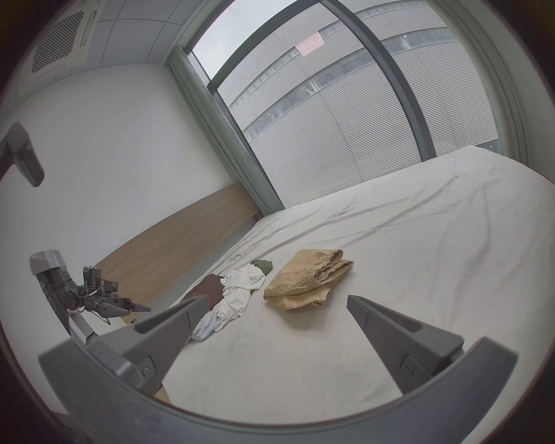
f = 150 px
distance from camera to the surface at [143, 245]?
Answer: 0.778 metres.
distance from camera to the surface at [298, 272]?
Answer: 0.399 metres.
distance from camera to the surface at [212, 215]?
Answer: 1.212 metres.
